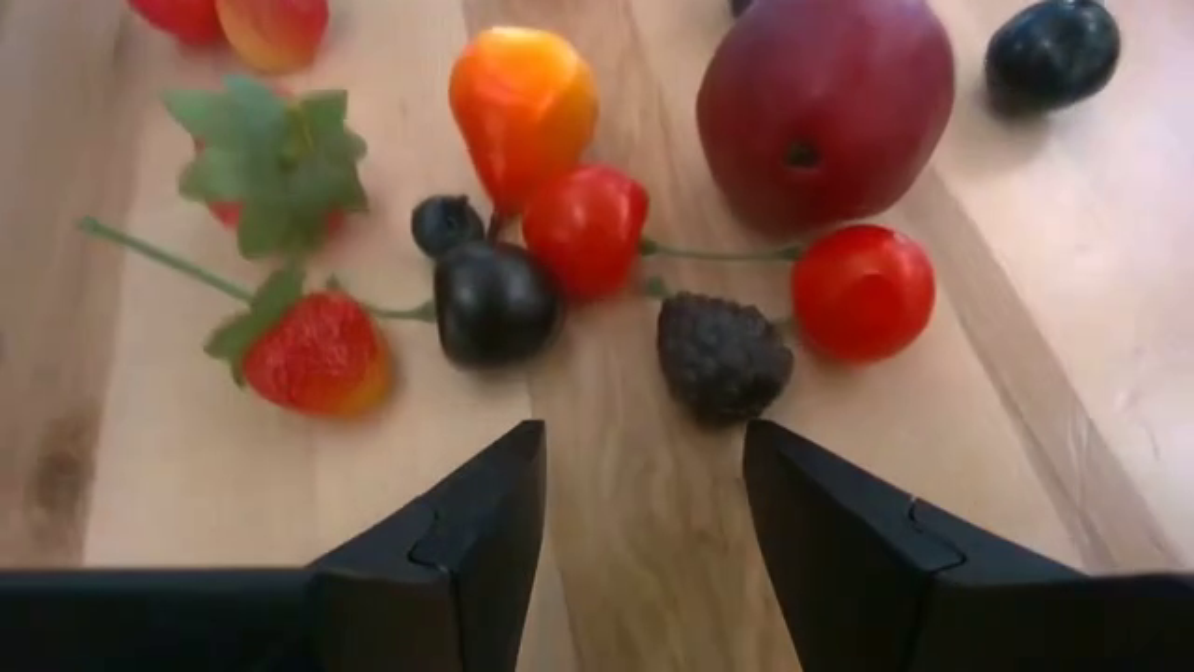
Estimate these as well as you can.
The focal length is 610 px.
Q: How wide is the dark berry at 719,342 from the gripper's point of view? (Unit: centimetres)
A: Around 2.4 centimetres.
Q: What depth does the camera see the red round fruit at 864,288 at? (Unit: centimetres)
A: Around 11.0 centimetres.
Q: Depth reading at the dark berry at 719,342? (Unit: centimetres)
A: Around 10.7 centimetres.
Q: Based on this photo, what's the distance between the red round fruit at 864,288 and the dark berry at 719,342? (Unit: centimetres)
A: Around 2.9 centimetres.
